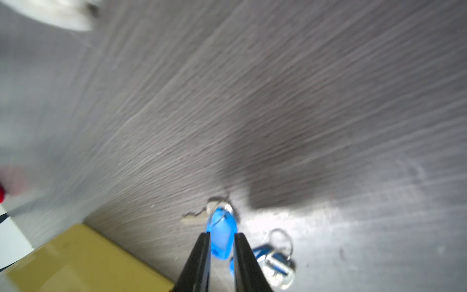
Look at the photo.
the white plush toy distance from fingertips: 150mm
